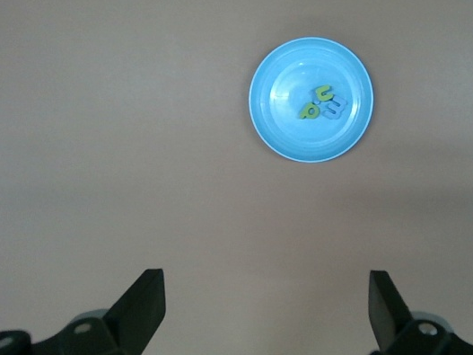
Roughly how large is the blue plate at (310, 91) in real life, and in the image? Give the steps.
Actual span ~ 19.9 cm
Opposite edges: (311, 38), (311, 162)
Span in pixels = 162 - 38 = 124 px
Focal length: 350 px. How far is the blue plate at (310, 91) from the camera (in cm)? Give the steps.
Depth = focal length * actual span / span in pixels = 350 * 19.9 / 124 = 56.2 cm
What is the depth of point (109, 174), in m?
0.62
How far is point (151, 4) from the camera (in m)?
0.57
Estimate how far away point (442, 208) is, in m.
0.60
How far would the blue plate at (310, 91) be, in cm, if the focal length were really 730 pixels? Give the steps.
Depth = focal length * actual span / span in pixels = 730 * 19.9 / 124 = 117.2 cm
